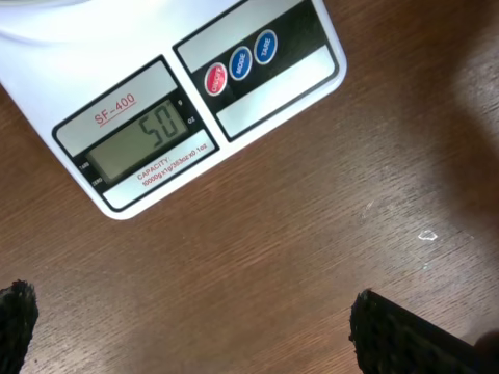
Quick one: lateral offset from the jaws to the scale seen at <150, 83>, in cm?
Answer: The lateral move that lines the hand up with the scale seen at <150, 83> is 2.4 centimetres to the left.
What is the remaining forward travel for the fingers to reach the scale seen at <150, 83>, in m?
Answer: Along the gripper's pointing direction, the scale seen at <150, 83> lies ahead of the fingertips by 0.101 metres.
